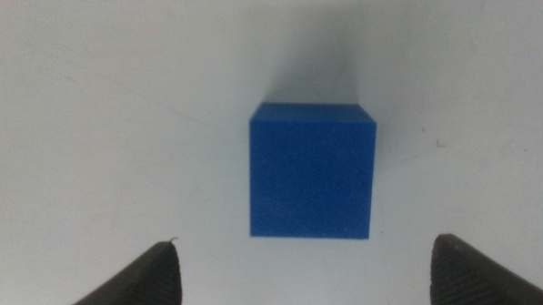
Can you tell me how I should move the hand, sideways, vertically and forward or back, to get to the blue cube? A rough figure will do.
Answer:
Should be 0 cm right, 2 cm up and 5 cm forward.
